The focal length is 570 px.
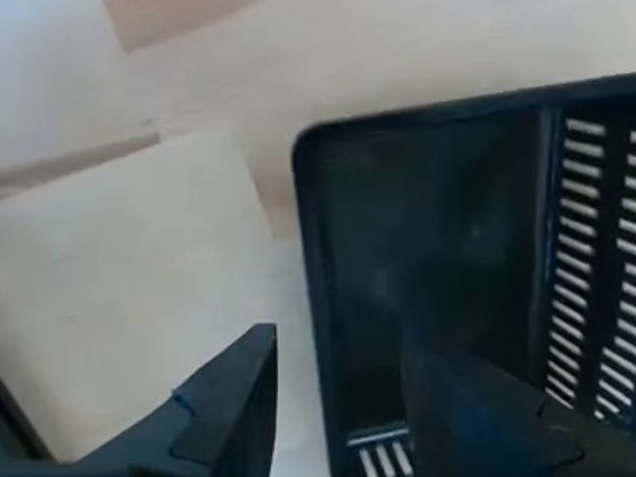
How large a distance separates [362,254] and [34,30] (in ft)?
0.409

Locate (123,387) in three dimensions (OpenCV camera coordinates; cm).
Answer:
(-7.3, 5.6, 20.7)

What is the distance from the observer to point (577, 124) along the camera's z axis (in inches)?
7.79

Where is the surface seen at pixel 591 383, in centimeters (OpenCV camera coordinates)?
(10.2, 5.4, 21.3)

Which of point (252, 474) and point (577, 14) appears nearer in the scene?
point (252, 474)

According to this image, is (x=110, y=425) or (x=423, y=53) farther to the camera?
(x=110, y=425)

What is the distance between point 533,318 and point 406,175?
0.084 m

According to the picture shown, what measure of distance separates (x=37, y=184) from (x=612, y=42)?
0.195 meters

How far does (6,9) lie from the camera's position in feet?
0.508

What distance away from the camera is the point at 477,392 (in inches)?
2.98

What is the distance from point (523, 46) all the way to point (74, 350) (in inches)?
7.32

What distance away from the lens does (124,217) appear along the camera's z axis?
18.4 cm

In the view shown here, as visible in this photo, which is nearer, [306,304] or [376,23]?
[376,23]

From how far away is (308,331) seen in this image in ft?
0.703

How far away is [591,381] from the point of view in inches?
8.40

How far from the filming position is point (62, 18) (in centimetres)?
15.9

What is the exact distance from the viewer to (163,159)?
179 mm

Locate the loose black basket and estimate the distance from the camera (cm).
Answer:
(502, 266), 21.9 cm
